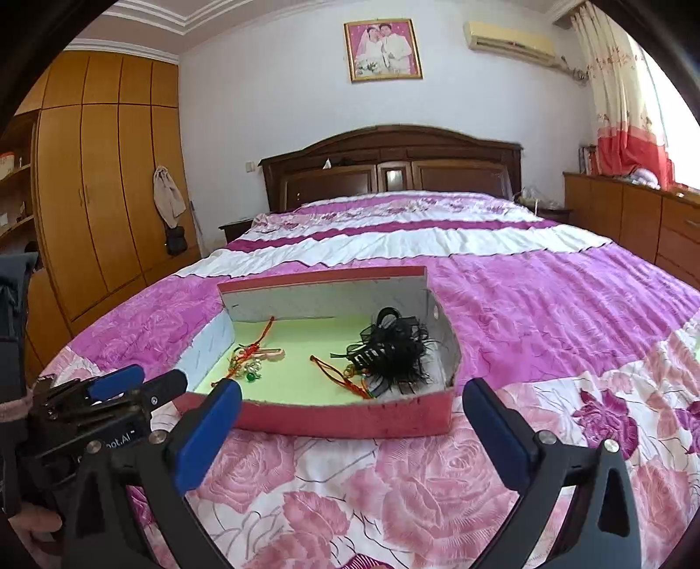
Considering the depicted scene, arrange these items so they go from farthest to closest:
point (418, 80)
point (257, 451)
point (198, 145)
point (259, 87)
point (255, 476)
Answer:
point (198, 145) > point (259, 87) > point (418, 80) > point (257, 451) > point (255, 476)

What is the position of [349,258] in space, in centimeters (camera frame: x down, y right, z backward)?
(-10.5, -0.2, -61.8)

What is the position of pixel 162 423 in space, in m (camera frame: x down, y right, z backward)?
(0.127, -0.202, -0.214)

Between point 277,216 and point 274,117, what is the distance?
1.014m

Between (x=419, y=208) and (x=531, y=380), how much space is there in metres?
1.137

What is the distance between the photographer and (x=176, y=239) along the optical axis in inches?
76.22

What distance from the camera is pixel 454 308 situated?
13.73 inches

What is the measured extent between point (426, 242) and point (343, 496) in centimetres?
65.2

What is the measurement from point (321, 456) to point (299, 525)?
62 mm

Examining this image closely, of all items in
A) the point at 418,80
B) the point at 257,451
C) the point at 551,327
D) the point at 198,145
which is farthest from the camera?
the point at 198,145

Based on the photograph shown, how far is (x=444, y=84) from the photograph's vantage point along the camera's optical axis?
1435 mm

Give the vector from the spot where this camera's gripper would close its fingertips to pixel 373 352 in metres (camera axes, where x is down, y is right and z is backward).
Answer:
(0.009, 0.020, -0.120)

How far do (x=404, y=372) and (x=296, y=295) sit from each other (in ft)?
0.530

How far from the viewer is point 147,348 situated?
0.350 meters

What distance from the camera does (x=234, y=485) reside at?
0.159 m

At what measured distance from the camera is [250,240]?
1.064 meters

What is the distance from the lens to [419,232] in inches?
31.38

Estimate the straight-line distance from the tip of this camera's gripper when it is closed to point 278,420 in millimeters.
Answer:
102

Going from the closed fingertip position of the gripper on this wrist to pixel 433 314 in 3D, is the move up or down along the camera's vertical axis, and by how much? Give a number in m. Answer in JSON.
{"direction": "up", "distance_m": 0.024}

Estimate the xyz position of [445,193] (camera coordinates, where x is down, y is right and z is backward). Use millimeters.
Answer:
(-692, 593, -1508)

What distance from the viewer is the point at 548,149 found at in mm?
1486

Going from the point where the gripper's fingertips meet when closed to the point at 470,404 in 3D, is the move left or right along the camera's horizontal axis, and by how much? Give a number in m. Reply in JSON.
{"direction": "right", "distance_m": 0.047}

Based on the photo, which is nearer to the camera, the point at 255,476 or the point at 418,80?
the point at 255,476

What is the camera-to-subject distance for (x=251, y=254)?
2.826 ft

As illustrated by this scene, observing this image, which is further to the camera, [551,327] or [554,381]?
[551,327]

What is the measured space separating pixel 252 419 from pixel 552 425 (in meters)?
0.254
